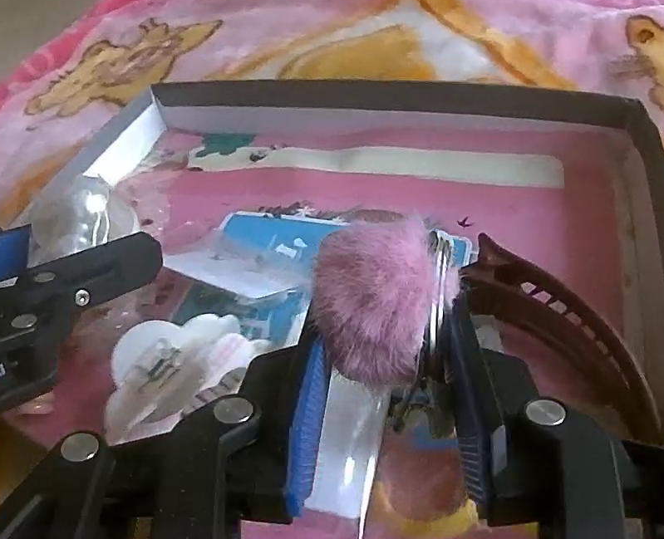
(1) Depth estimate for the point at (399, 87), please. (Unit: cm) Leave out the unit.
Solution: 25.7
(2) How far is the point at (481, 207) from where the picture was taken in cm? Leave out the unit.
Solution: 22.9
(3) between the point at (379, 419) and the point at (298, 378) which is further from camera
Solution: point at (379, 419)
(4) Quick one: the point at (15, 25) or the point at (365, 195), which is farther out from the camera?
Solution: point at (15, 25)
(5) Is it more than 7cm from the camera to the point at (130, 380)? Write 1 for yes and 0 for no.
Solution: 1
